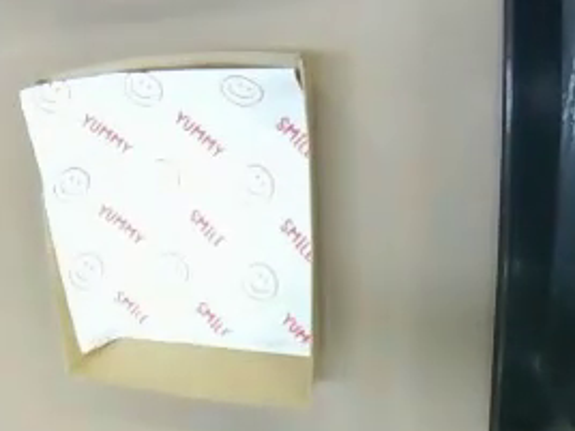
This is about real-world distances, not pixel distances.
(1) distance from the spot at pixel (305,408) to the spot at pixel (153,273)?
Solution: 3.8 in
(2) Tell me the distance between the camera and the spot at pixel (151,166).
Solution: 14.0 in
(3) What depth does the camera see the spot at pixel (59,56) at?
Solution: 14.6 in
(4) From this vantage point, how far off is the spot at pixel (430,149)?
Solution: 12.2 in
